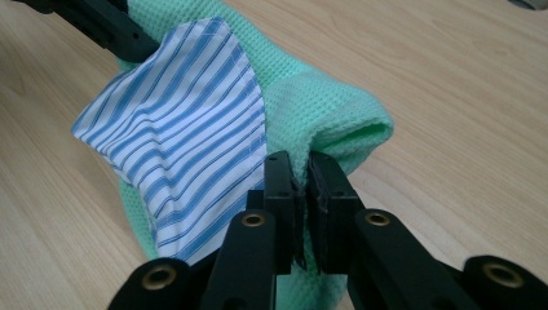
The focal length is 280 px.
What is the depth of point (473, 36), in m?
0.247
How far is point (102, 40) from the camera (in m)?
0.137
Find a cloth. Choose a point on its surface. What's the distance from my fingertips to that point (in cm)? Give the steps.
Where the fingertips would meet: pixel (295, 171), depth ≈ 11.2 cm
Cloth: pixel (172, 123), depth ≈ 14.3 cm
Ahead = object depth − fingertip depth = 14.3 − 11.2 = 3.1 cm
Right of the fingertips ≈ -6.0 cm
Down from the fingertips ≈ -2.3 cm
Straight-line distance = √(ahead² + right² + down²) = √(3.1² + (-6.0)² + (-2.3)²) = 7.1 cm
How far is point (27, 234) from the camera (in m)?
0.160
